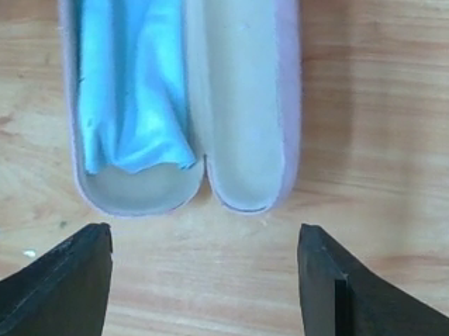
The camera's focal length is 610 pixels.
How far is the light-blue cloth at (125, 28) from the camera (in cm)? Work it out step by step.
Real size: about 4.6 cm
Edges: (78, 33), (182, 23)
Size in the image = sqrt((182 - 78)^2 + (33 - 23)^2) = 104 px
Depth = focal length * real size / size in the image = 610 * 4.6 / 104 = 27.0 cm
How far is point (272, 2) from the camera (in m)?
0.25
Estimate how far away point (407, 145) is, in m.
0.26
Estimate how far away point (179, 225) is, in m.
0.30
